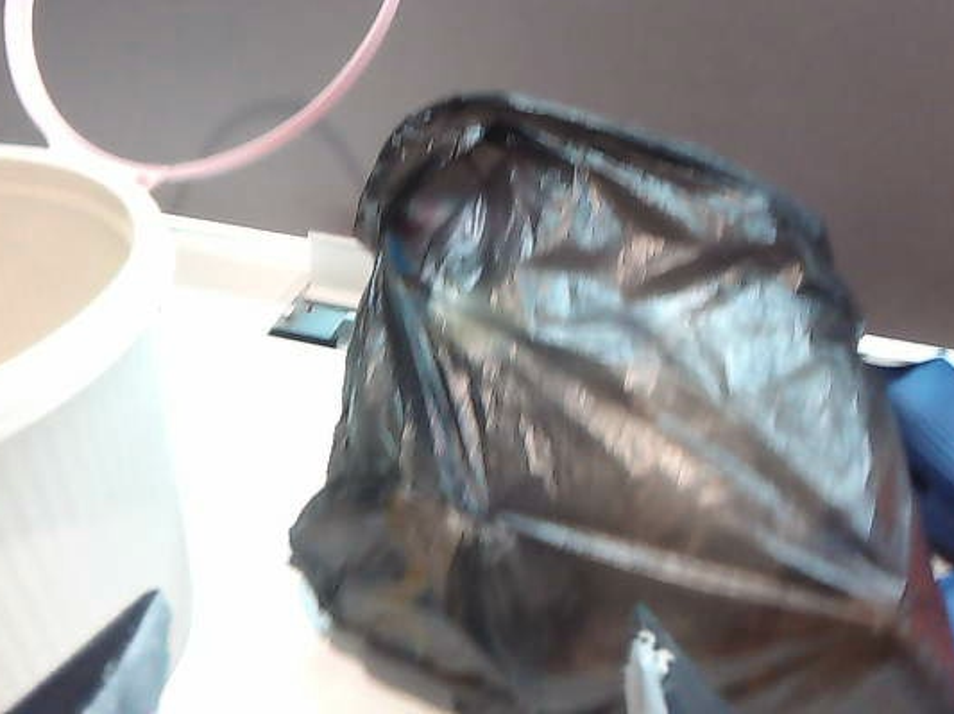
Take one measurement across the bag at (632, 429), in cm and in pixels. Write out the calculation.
Physical span ≈ 25.4 cm
Endpoints: (632, 135), (632, 639)
Apparent span = 639 − 135 = 504 px
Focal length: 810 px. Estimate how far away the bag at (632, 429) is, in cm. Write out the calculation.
Depth = focal length × physical span ÷ apparent span = 810 × 25.4 ÷ 504 = 40.8 cm
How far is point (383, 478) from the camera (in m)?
0.403
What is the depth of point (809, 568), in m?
0.352
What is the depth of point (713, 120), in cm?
62.2
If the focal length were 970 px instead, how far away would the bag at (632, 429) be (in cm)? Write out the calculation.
Depth = focal length × physical span ÷ apparent span = 970 × 25.4 ÷ 504 = 48.9 cm
